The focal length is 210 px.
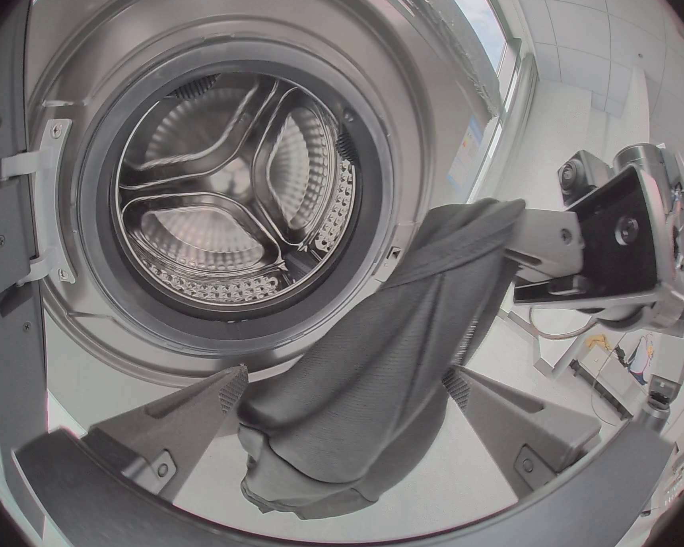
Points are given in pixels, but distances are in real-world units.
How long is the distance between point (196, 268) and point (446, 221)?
1.647 feet

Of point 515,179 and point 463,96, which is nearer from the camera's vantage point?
point 463,96

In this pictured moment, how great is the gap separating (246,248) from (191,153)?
0.254 m

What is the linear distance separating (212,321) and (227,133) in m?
0.358

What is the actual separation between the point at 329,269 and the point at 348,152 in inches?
7.22

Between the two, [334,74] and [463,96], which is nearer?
[334,74]

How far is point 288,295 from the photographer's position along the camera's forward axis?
33.2 cm

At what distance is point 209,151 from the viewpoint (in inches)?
12.75

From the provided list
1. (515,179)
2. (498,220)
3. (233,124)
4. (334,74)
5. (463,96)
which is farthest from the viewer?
(515,179)

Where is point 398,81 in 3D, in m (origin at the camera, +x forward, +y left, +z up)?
(0.164, -0.061, 0.205)

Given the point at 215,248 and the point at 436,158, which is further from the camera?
the point at 215,248

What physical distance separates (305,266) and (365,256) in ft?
0.673

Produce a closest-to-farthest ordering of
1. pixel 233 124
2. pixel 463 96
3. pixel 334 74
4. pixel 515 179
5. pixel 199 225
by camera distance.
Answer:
pixel 334 74
pixel 463 96
pixel 233 124
pixel 199 225
pixel 515 179

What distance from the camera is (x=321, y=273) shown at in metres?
0.347

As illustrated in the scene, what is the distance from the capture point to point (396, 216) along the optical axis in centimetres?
27.8

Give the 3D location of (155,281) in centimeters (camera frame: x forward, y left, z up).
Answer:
(20.3, 23.3, -1.2)

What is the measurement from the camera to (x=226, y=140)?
1.089 feet

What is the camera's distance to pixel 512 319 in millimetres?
1946

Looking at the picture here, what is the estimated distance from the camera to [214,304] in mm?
265

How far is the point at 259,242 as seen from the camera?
0.503m

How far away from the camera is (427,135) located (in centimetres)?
22.0

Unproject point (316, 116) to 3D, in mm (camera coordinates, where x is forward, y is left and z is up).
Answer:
(400, 59, 363)

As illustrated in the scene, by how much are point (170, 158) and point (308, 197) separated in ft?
1.099
